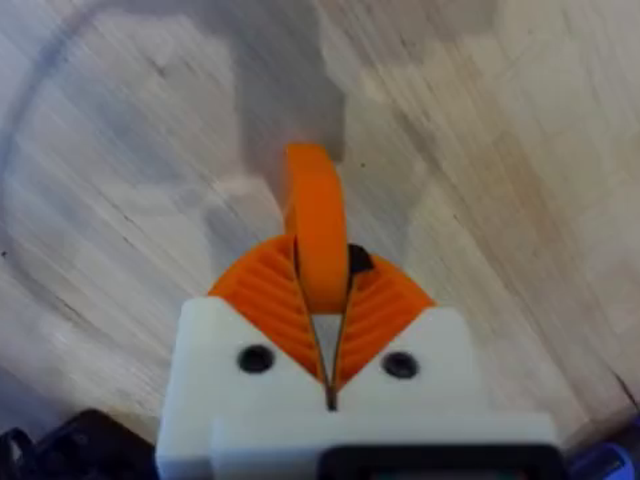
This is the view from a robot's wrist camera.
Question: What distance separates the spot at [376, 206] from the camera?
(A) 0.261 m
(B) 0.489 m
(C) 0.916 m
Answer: A

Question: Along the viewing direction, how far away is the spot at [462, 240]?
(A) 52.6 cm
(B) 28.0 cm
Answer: B

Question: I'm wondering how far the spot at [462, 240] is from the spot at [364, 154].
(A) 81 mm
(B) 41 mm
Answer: A

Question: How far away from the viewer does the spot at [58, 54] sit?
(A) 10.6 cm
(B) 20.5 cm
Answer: B

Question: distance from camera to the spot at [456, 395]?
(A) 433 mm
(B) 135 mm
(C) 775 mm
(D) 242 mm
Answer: B

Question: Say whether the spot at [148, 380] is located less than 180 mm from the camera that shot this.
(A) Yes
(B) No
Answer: B

